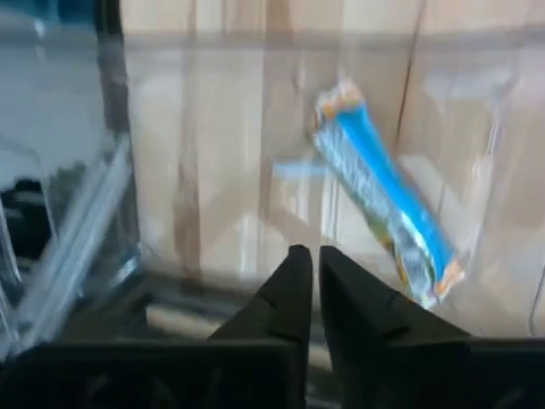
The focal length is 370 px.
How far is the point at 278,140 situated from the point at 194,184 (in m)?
0.071

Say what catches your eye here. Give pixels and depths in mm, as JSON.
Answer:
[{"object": "blue bar", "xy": [386, 205], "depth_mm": 201}]

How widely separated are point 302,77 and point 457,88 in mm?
87

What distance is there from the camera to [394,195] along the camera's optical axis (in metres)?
0.198

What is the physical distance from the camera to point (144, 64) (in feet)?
0.809

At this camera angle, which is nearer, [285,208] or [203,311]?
[285,208]

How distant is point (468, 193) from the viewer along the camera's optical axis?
0.214 meters

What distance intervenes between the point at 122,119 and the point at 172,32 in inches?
2.81

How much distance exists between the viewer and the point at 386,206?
0.660 ft

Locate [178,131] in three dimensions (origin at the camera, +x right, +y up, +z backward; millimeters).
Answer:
(-64, 50, -256)

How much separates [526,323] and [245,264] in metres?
0.192

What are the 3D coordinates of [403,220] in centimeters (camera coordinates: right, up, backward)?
(7.2, -0.9, -19.9)

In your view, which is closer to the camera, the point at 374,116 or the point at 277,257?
the point at 374,116

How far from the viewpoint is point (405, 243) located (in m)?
0.206

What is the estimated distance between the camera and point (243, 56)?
226mm

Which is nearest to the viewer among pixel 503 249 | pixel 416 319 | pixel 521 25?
pixel 416 319

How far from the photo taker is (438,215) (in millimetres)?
224

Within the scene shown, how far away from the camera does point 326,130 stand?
0.212 m
